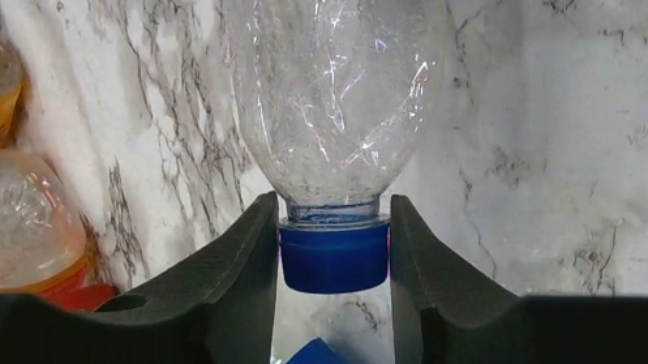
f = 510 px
Query: Find: distance between gripper tips and the blue-labelled bottle at pixel <335, 13>.
Result: About 5.7cm.
